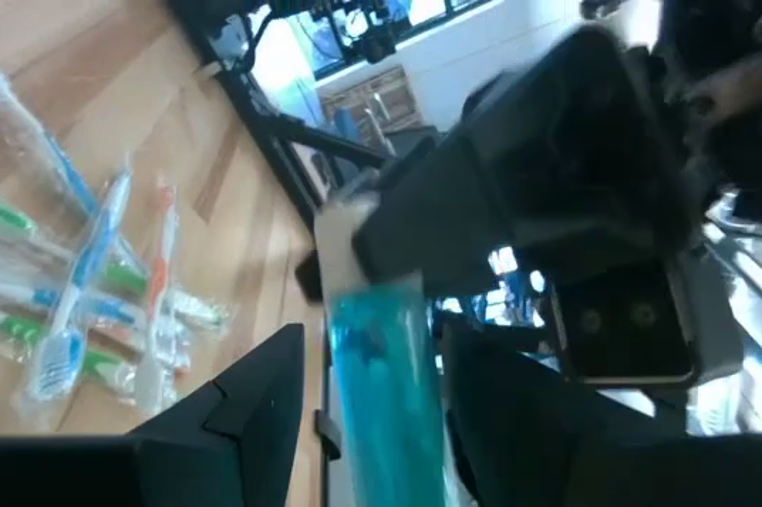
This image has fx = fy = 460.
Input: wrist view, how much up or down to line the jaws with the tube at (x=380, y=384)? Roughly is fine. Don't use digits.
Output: Four millimetres down.
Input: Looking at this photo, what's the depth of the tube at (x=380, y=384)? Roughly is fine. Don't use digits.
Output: Ninety-nine millimetres.
